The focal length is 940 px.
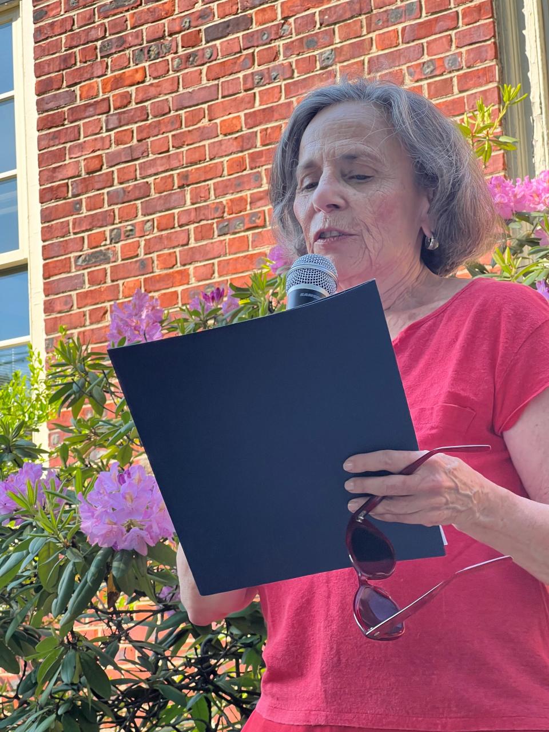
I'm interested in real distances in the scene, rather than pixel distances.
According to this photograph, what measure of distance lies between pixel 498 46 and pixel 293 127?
1.98 meters

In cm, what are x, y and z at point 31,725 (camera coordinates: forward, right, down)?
(206, -53, 79)

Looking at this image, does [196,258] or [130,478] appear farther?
[196,258]

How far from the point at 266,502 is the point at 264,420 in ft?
0.39

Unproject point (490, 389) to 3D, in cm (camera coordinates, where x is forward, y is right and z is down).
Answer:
(133, 31, 3)

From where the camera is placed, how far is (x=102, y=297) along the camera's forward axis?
429 centimetres

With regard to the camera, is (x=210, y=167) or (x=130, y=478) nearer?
(x=130, y=478)

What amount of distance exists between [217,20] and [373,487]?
3.55 meters

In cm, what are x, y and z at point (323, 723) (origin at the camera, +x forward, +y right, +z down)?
(128, 7, 49)

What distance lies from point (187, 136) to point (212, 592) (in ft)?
10.6

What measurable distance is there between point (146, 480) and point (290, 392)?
86 cm

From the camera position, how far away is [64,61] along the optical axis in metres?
4.59

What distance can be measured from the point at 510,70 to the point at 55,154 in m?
2.20

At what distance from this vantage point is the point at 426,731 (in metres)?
1.22

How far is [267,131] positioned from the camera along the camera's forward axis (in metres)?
3.98

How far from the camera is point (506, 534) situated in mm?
1177

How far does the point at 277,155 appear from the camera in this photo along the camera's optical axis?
192 centimetres

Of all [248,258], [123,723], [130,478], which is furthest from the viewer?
[248,258]

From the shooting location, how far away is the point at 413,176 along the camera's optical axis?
168cm

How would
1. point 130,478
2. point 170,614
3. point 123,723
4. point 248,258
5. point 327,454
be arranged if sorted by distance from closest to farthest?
1. point 327,454
2. point 130,478
3. point 123,723
4. point 170,614
5. point 248,258

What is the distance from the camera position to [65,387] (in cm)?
279

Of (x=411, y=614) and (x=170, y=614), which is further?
(x=170, y=614)

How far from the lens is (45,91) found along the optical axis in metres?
4.62
